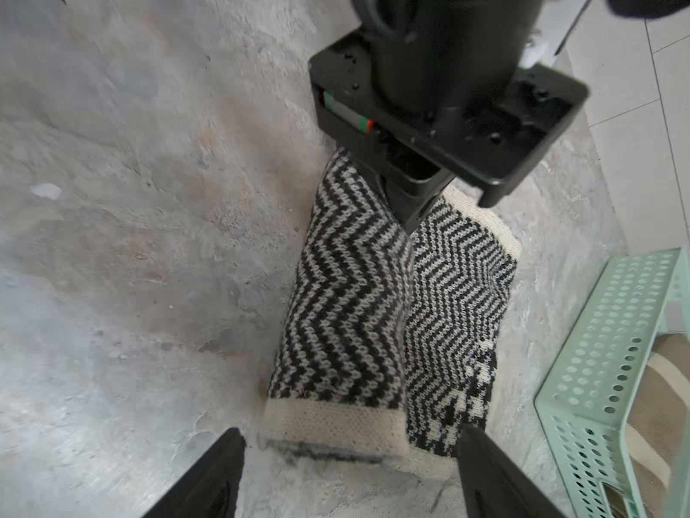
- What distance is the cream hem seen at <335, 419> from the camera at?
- It's 12.1 cm away.
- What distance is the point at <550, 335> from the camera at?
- It's 34.9 cm away.
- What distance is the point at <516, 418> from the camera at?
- It's 30.6 cm away.
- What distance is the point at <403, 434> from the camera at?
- It's 12.2 cm away.
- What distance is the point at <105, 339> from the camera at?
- It's 13.9 cm away.
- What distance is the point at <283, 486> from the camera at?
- It's 17.6 cm away.
